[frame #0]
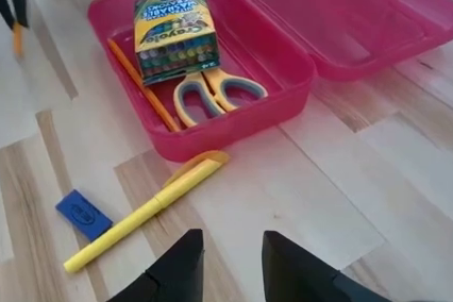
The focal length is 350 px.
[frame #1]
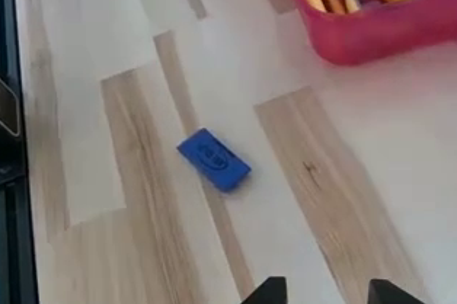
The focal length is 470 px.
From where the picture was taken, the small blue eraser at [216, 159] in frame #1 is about 26.1 centimetres away.
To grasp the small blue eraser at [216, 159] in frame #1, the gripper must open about 2.1 centimetres.
